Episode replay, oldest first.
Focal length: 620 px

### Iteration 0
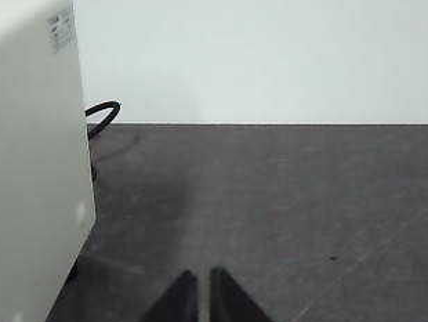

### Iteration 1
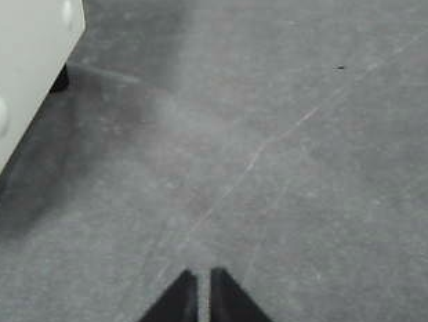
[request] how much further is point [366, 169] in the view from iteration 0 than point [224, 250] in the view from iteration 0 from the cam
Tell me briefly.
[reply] The gap is 13.6 centimetres.
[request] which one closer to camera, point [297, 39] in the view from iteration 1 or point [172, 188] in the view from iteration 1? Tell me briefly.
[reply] It's point [172, 188] in the view from iteration 1.
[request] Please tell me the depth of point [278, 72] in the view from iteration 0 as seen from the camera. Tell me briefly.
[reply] It's about 72.6 centimetres away.
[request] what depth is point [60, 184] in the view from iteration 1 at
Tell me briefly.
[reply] I'd estimate 34.1 centimetres.
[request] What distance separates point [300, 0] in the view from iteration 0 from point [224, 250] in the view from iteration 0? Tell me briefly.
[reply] They're about 32.9 centimetres apart.
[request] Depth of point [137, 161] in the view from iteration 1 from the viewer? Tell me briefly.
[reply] Roughly 35.9 centimetres.
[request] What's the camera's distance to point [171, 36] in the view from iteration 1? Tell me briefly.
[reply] I'd say 49.6 centimetres.
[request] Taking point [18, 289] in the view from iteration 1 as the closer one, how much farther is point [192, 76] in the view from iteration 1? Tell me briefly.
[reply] Around 16.0 centimetres deeper.
